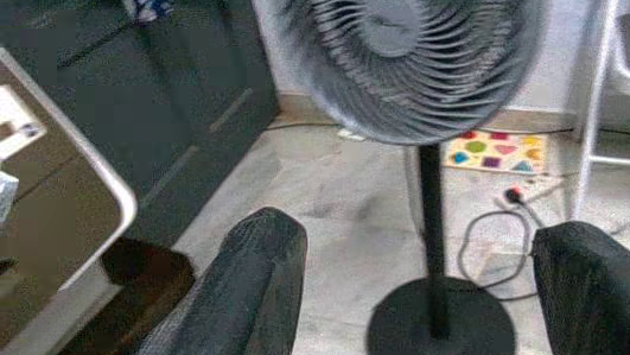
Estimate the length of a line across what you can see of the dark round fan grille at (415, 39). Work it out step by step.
Actual size: about 24.1 cm
Edges: (285, 39), (538, 39)
Size in the image = 538 - 285 = 253 px
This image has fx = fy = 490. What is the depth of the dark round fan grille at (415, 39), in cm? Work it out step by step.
Distance from the camera = focal length * actual size / size in the image = 490 * 24.1 / 253 = 46.7 cm
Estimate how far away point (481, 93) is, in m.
0.448
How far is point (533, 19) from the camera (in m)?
0.400
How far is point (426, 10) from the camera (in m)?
0.423
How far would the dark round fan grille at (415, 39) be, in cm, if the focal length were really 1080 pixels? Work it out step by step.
Distance from the camera = focal length * actual size / size in the image = 1080 * 24.1 / 253 = 102.9 cm
